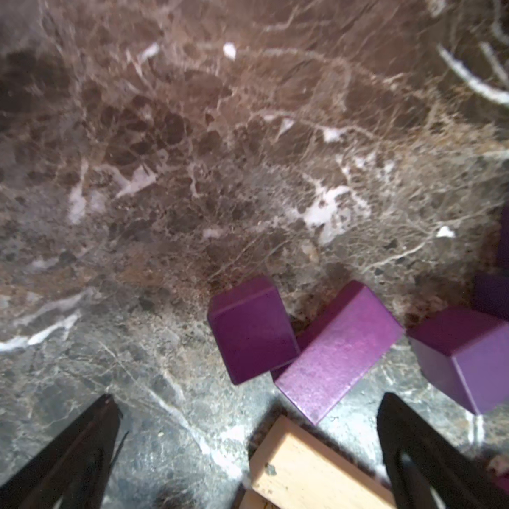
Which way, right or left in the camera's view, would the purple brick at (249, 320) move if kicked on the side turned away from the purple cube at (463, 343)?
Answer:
Right.
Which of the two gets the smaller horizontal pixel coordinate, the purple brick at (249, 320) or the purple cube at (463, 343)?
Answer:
The purple brick.
